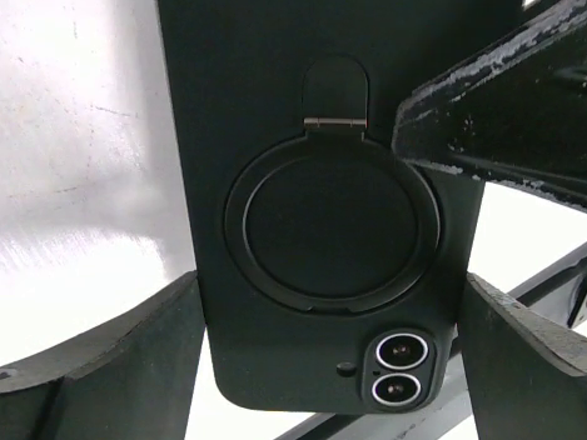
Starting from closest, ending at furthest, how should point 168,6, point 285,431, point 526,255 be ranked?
1. point 168,6
2. point 285,431
3. point 526,255

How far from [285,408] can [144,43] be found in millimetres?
112

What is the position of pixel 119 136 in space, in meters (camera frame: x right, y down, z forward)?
(-0.043, -0.021, 0.126)

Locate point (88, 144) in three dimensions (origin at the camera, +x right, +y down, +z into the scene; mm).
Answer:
(-49, -18, 123)

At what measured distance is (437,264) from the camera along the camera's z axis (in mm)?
125

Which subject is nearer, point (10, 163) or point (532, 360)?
point (532, 360)

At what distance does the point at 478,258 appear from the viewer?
0.267 m

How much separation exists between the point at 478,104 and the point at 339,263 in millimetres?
53

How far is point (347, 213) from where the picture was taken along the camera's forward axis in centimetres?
11.9

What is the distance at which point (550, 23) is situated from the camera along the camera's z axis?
8.5 centimetres

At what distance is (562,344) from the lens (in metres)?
0.084

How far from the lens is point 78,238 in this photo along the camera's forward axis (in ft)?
0.449

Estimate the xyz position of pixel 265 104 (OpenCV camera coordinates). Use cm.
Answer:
(-0.6, -2.5, 10.9)

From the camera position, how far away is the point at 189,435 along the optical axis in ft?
0.732

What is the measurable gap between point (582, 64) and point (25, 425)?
10.2 cm

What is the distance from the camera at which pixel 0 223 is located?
124 mm

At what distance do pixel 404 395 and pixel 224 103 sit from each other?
0.101 meters

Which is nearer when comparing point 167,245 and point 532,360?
point 532,360

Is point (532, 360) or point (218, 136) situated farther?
point (218, 136)

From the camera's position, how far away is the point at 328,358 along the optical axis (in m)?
0.143

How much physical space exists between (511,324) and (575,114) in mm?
43

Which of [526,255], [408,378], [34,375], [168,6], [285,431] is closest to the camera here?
[34,375]
